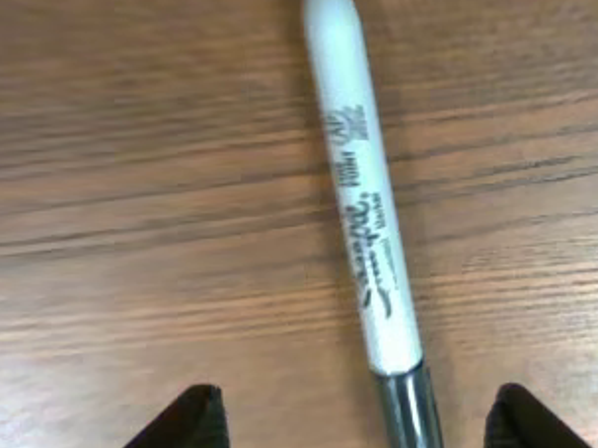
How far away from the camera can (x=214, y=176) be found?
0.145 meters

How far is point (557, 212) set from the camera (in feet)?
0.477

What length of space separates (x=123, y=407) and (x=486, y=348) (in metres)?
0.091

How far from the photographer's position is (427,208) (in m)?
0.146

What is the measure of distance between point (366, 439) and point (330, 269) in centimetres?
4.9

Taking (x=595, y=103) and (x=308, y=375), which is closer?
(x=595, y=103)

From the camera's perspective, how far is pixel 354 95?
0.429ft

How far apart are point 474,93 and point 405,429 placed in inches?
3.20

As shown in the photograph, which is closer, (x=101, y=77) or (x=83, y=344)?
(x=101, y=77)

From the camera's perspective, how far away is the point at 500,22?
131 mm

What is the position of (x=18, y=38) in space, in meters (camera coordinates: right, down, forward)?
(-0.057, -0.038, 0.136)

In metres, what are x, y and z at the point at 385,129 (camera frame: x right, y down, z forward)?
(0.019, -0.021, 0.140)

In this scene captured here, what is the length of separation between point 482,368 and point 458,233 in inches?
1.47

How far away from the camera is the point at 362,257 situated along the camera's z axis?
14.1 centimetres

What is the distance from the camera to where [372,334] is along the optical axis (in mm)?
147

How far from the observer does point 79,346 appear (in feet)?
0.526

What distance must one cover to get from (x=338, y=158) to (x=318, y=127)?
10 mm

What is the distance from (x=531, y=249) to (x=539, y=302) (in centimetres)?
1.5

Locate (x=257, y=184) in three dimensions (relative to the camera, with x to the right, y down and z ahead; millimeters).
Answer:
(-9, -9, 145)

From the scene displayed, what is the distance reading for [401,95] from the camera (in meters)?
0.137

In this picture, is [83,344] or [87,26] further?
[83,344]
